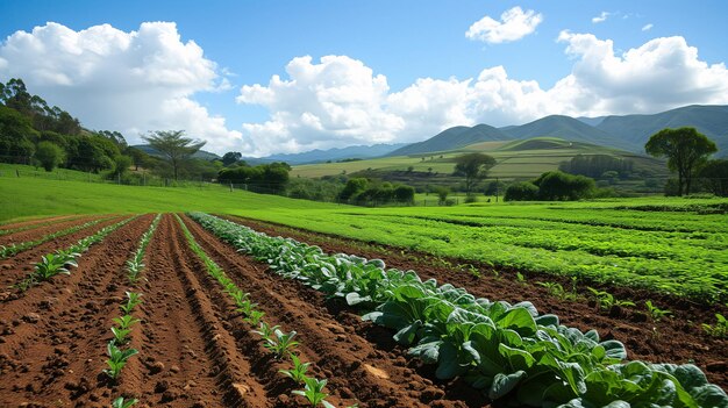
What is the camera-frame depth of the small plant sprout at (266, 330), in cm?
487.7
